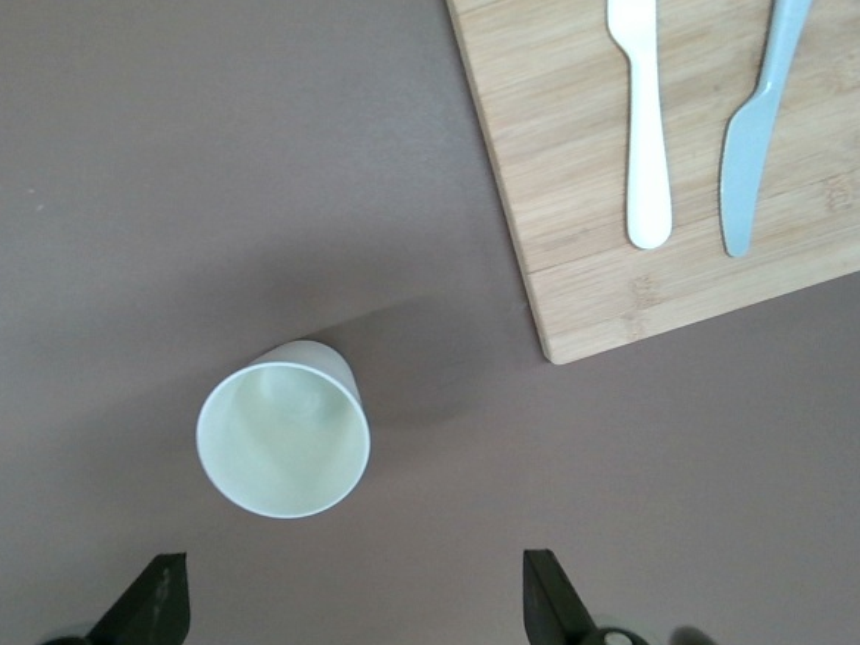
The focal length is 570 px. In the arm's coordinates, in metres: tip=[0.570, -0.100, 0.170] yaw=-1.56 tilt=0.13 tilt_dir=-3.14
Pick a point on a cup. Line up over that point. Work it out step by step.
Cup: pixel (282, 431)
Going straight down, the gripper lands at: (366, 432)
Gap right in the image ≈ -0.048 m
Gap up in the image ≈ -0.019 m
Image right, in the arm's axes = (cos(yaw), sin(yaw)) = (cos(-1.56), sin(-1.56)) = (0.011, -1.000)
Image up, in the arm's axes = (-sin(yaw), cos(yaw)) = (1.000, 0.011)
Move = gap right * image right + gap up * image up = -0.048 * (0.011, -1.000) + (-0.019) * (1.000, 0.011) = (-0.020, 0.048) m
Goal = tip + move = (0.570, -0.100) + (-0.020, 0.048) = (0.550, -0.052) m
Length of the move = sqrt((-0.020)^2 + 0.048^2) = 0.052 m
Lined up before the move (within 0.02 m)? 0.052 >= 0.02, so no
